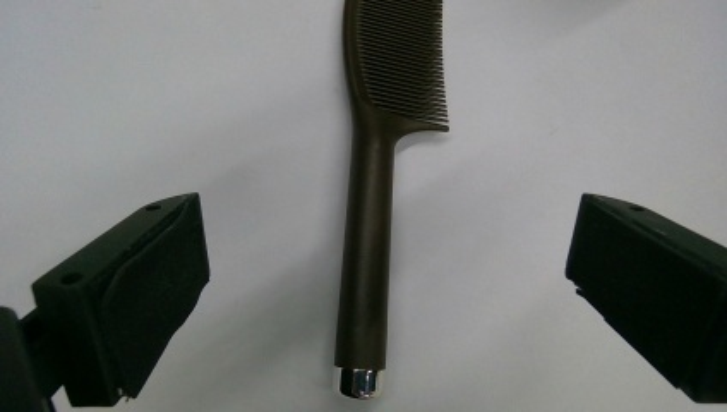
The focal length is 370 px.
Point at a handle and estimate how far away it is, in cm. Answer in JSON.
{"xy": [364, 277], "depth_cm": 13.9}
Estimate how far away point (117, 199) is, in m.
0.149
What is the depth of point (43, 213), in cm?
14.4
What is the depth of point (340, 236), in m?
0.160
